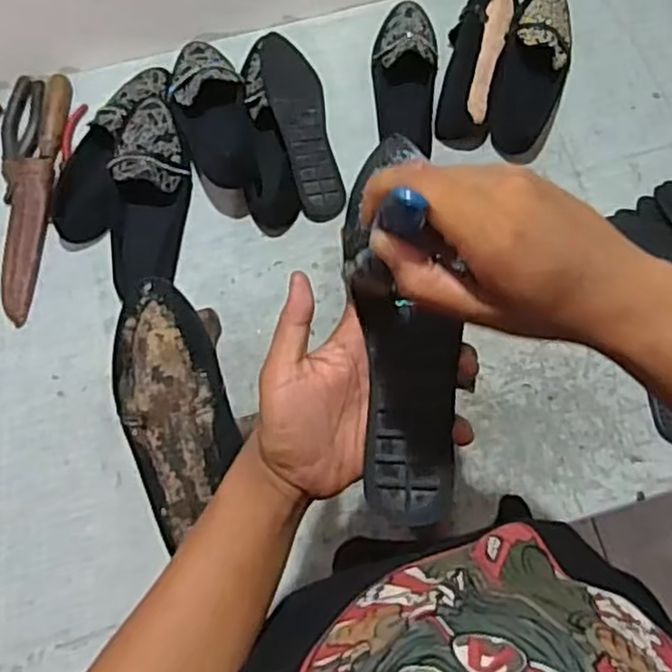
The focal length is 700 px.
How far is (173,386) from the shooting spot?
0.603 m

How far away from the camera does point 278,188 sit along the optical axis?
32.57 inches

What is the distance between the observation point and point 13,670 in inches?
29.31

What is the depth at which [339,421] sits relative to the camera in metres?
0.460

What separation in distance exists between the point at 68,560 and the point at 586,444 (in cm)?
53.6

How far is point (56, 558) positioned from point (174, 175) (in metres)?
0.417

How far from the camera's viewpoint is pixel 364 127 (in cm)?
84.7

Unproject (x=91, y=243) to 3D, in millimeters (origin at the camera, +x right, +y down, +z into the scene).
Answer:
(-278, -114, 834)

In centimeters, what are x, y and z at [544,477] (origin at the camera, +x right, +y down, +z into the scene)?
(21.6, 13.8, 73.9)

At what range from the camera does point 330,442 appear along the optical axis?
1.502 feet

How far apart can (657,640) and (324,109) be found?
2.201ft

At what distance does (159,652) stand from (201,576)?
41 mm

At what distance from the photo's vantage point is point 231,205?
841 mm

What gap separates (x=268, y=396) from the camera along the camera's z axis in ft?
1.442

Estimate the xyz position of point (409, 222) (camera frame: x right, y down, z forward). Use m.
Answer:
(0.034, -0.054, 0.313)

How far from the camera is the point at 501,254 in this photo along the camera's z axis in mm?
297
